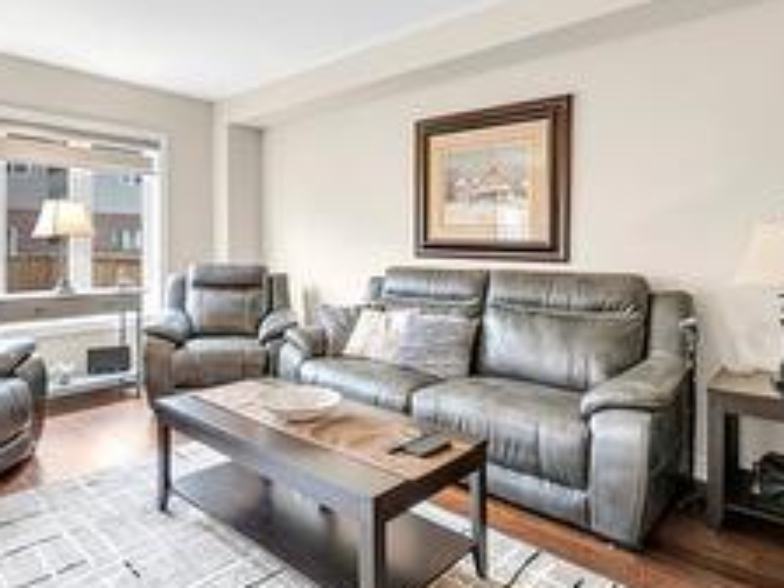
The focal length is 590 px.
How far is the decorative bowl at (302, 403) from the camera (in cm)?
217.4
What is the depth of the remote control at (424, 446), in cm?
182.6
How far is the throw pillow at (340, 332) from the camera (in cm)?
352.9
